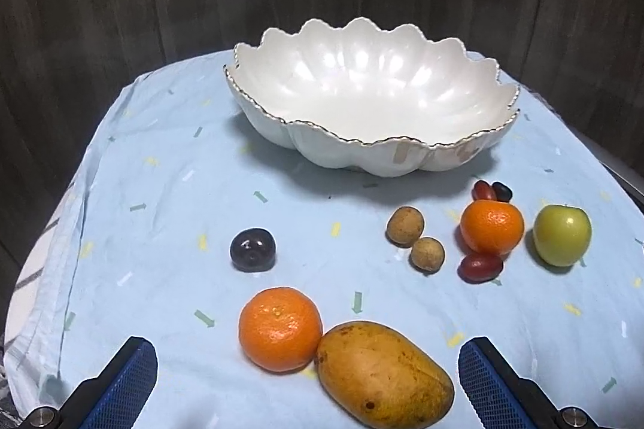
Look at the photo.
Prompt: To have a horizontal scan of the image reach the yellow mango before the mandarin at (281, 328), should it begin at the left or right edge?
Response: Right.

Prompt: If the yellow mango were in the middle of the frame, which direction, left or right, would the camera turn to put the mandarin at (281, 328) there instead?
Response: Left.

